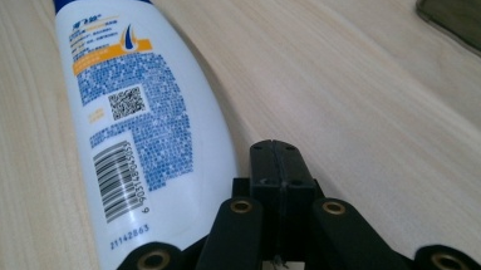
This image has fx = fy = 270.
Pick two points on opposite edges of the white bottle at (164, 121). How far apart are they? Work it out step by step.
Real size ~ 6.3 cm
Edge pixels: (77, 137), (219, 111)
Apparent size = sqrt((219 - 77)**2 + (137 - 111)**2) = 144 px
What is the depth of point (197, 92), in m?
0.12
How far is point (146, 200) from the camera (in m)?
0.10
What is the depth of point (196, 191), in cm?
8.7
